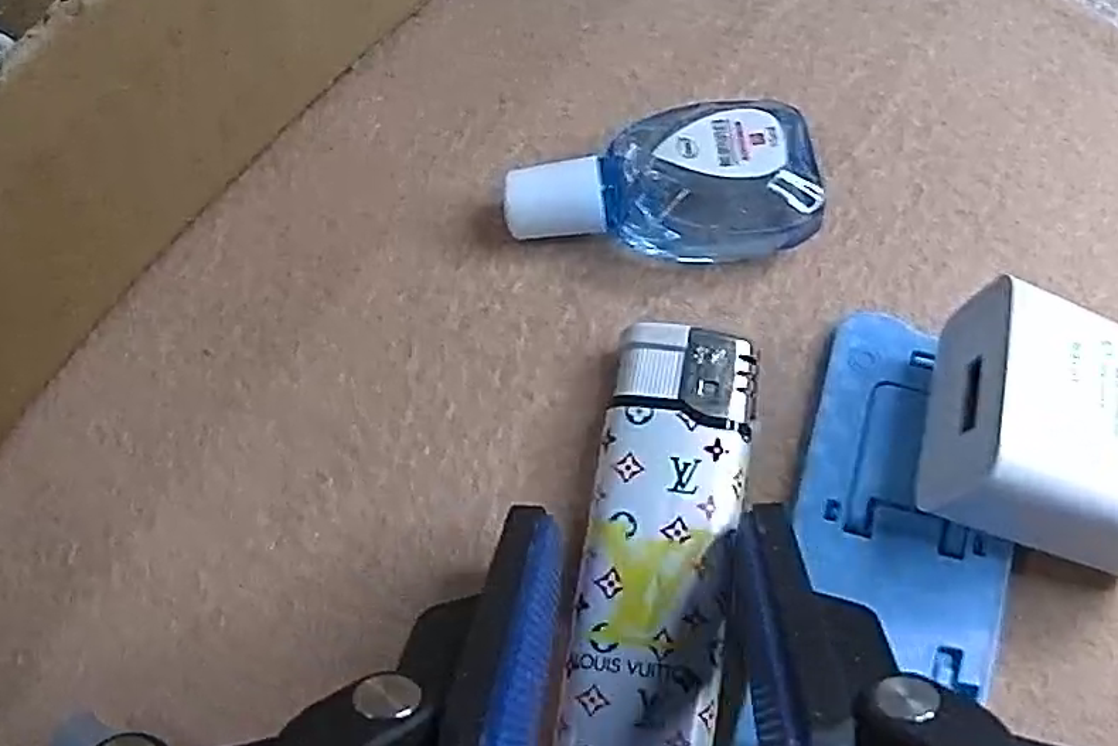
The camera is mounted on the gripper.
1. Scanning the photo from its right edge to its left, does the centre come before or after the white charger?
After.
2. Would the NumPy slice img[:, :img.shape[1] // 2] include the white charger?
No.
